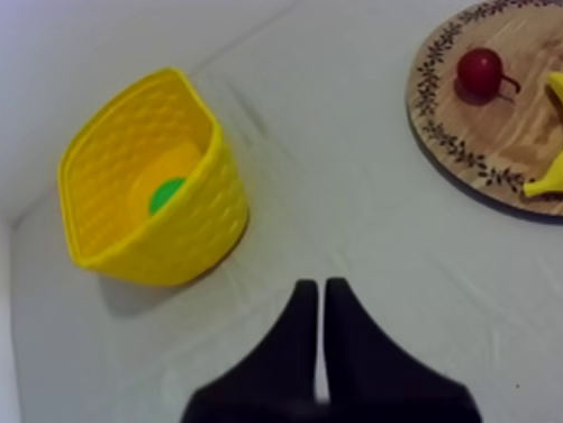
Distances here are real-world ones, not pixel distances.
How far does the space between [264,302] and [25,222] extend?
52.6 cm

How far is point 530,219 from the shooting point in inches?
13.39

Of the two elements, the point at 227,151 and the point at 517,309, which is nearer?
the point at 517,309

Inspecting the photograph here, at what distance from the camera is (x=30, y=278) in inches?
23.72

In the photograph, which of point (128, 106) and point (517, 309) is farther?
point (128, 106)

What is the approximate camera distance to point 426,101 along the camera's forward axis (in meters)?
0.43

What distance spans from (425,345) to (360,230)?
130mm

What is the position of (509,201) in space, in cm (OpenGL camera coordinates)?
(20.0, 0.9, -34.5)

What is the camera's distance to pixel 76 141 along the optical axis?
479 millimetres

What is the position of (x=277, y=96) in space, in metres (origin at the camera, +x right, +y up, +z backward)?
(-0.007, 0.151, -0.556)

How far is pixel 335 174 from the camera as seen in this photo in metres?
0.46

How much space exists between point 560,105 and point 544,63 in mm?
65

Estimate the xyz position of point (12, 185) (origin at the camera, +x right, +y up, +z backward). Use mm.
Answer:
(-485, 48, -673)

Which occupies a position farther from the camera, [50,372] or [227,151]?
[50,372]

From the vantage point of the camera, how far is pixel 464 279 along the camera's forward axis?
345 mm

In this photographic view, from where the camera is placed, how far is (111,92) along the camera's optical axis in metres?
0.65

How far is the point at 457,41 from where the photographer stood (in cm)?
46.0

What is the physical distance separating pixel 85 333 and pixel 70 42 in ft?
1.38

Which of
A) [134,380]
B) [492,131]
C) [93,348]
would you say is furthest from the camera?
[93,348]

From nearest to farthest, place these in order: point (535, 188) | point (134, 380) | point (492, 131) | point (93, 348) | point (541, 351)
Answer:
1. point (541, 351)
2. point (535, 188)
3. point (492, 131)
4. point (134, 380)
5. point (93, 348)

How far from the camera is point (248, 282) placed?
438mm

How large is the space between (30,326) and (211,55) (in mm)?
509

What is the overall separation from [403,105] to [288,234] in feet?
0.63
